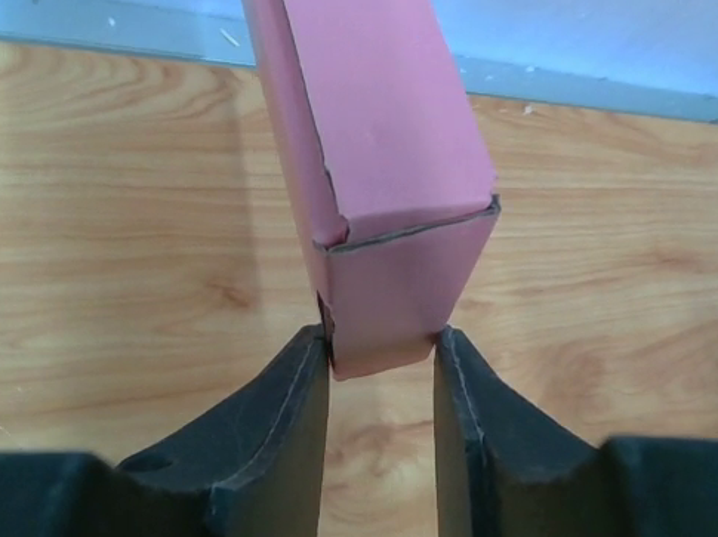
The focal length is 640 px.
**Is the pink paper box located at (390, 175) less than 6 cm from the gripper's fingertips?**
Nope.

